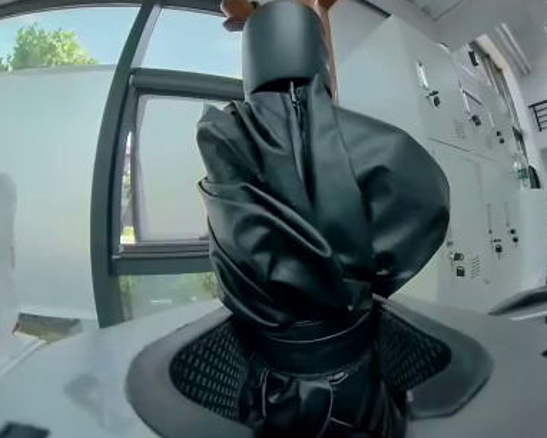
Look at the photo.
Operator: Can you see a folded black umbrella?
Robot: Yes
Operator: Depth estimate for the spot at pixel x=453, y=212, please. (in centimetres) A rough figure will do.
Robot: ~46 cm
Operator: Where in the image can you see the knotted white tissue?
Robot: No knotted white tissue in view
Operator: Does the gap between the lens and the spot at pixel x=222, y=176 exceed 4 cm?
Robot: Yes
